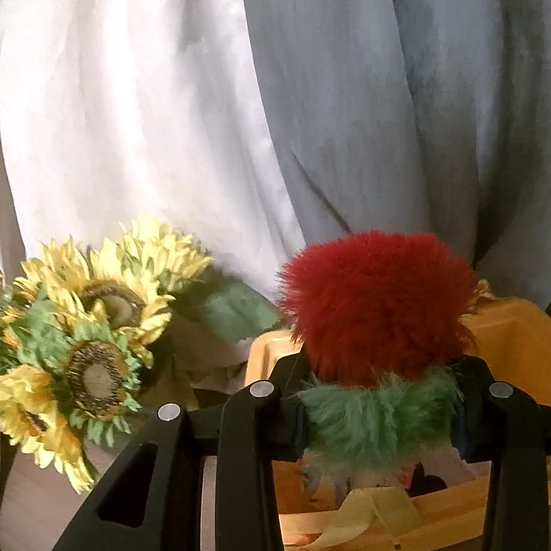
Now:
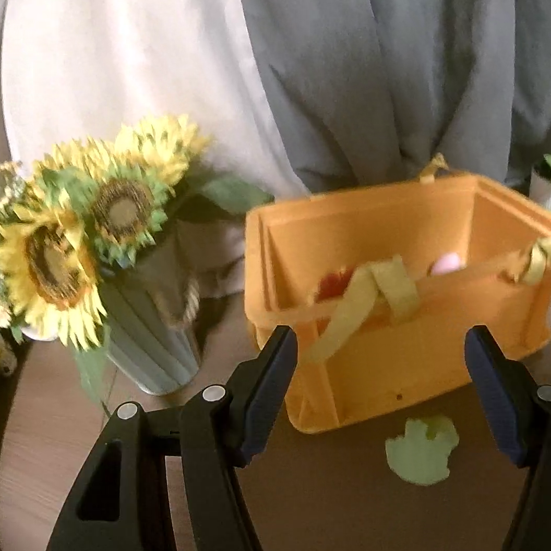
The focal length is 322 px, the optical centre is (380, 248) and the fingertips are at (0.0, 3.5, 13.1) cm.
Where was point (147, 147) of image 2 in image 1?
[129, 275]
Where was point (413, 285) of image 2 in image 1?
[413, 508]
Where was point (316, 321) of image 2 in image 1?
[306, 534]
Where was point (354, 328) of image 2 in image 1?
[348, 538]
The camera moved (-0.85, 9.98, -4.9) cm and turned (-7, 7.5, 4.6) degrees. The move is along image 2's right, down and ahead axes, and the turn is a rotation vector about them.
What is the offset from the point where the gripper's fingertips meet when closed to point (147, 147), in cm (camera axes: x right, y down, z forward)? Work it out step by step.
In image 1: (129, 275)
Lens distortion: too large to triangulate
Estimated depth ≈ 20.9 cm
Right of the camera ≈ -19.7 cm
Down from the camera ≈ -8.5 cm
Offset = (right, down, depth) - fingertips = (-19.7, -8.5, 20.9) - (0.0, 3.5, 13.1) = (-19.7, -12.0, 7.8) cm
Between the fingers? no
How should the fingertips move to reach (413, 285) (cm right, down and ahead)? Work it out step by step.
In image 1: (413, 508)
Lens distortion: too large to triangulate
Estimated depth ≈ 19.6 cm
Right of the camera = (x - centre x) · depth / focal length = (413 - 380) · 19.6 / 322 = 2.0 cm
Down from the camera = (y - centre y) · depth / focal length = (285 - 248) · 19.6 / 322 = 2.3 cm
Offset = (right, down, depth) - fingertips = (2.0, 2.3, 19.6) - (0.0, 3.5, 13.1) = (2.0, -1.2, 6.5) cm
Between the fingers? no
